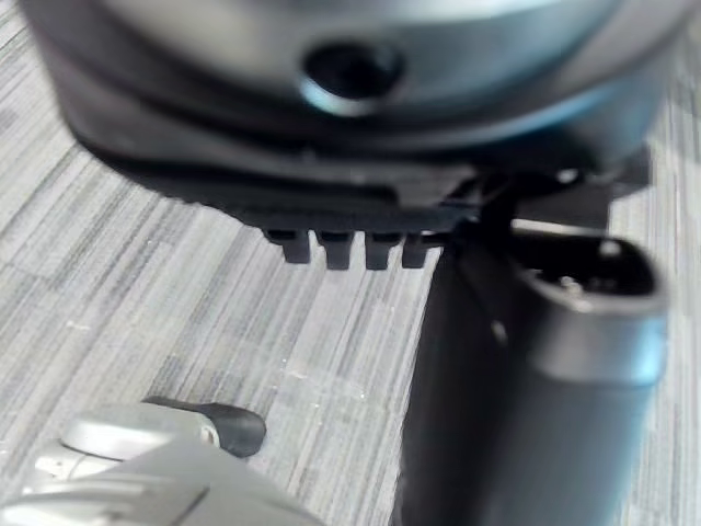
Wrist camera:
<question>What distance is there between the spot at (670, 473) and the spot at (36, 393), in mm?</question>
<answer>1224</answer>
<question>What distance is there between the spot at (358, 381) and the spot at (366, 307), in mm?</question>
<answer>136</answer>
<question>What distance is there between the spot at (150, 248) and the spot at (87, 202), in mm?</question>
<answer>130</answer>
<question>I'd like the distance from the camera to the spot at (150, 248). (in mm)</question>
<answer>556</answer>
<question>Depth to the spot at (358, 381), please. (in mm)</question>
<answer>592</answer>
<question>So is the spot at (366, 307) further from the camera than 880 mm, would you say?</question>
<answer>No</answer>
